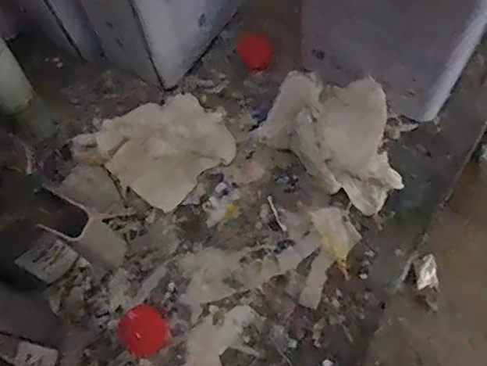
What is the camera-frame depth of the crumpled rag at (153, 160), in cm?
53.3
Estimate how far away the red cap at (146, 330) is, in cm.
47.1
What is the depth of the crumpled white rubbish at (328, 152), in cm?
52.2
